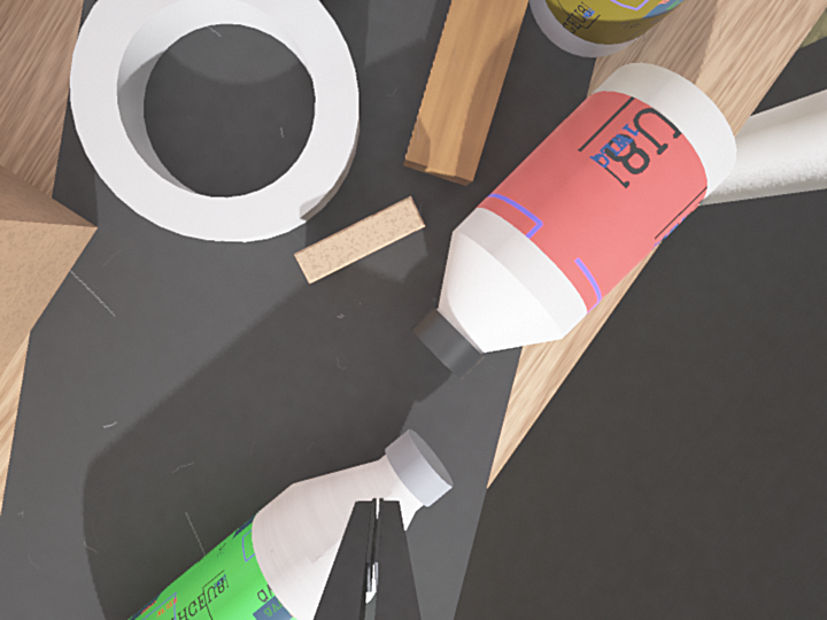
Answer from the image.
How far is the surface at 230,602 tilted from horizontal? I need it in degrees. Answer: 33 degrees
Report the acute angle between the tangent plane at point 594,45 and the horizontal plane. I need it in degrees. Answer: 89 degrees
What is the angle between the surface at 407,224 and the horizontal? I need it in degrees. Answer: 1 degree
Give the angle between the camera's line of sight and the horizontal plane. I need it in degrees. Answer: 82 degrees
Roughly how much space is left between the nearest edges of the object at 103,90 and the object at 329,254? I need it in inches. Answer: 0.5 in
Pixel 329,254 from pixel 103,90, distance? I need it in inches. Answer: 4.2 in
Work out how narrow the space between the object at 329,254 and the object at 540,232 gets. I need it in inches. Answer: 0.5 in
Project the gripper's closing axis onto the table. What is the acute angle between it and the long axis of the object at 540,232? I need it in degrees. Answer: 44 degrees
